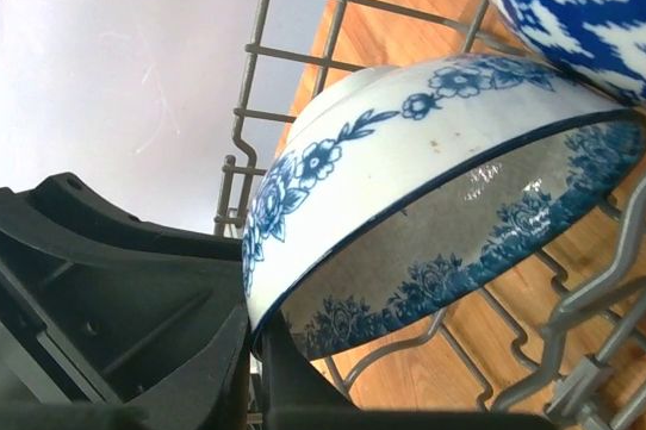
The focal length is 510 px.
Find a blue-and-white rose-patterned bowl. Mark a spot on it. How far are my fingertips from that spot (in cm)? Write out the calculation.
Where the fingertips would meet: at (259, 317), depth ≈ 14.9 cm
Blue-and-white rose-patterned bowl: at (454, 157), depth ≈ 9.4 cm
Ahead = object depth - fingertip depth = 9.4 - 14.9 = -5.5 cm
Right of the fingertips ≈ 3.8 cm
Down from the fingertips ≈ -3.6 cm
Straight-line distance = sqrt(ahead^2 + right^2 + down^2) = sqrt((-5.5)^2 + 3.8^2 + (-3.6)^2) = 7.6 cm
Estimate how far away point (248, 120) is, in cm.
51.9
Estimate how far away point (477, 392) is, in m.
0.217
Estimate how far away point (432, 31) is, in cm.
25.9
